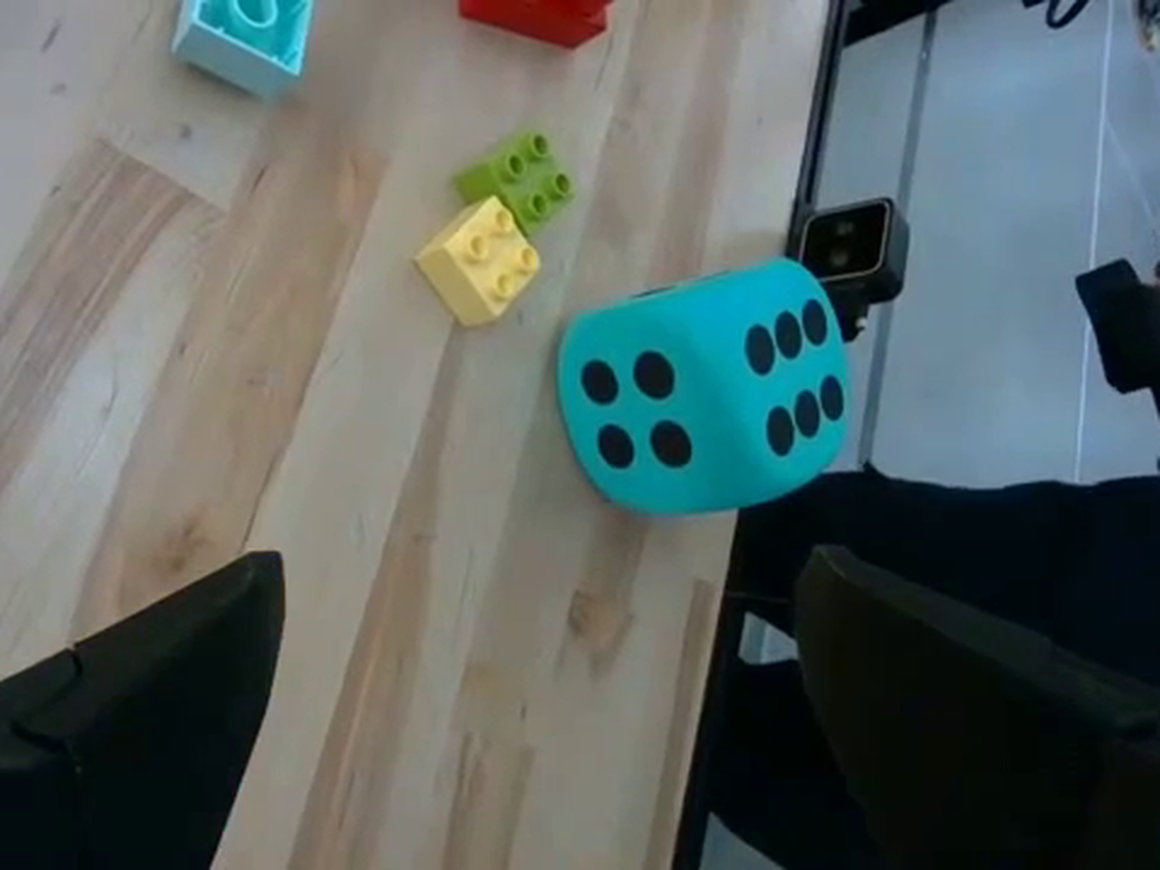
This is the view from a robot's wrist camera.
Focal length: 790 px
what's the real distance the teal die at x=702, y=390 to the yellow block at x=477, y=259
roughly 8.7 centimeters
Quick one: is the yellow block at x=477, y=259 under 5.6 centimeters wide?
yep
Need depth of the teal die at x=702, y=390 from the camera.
The teal die at x=702, y=390 sits about 25.9 centimeters away.
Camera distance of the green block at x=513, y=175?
Its depth is about 27.5 centimeters.
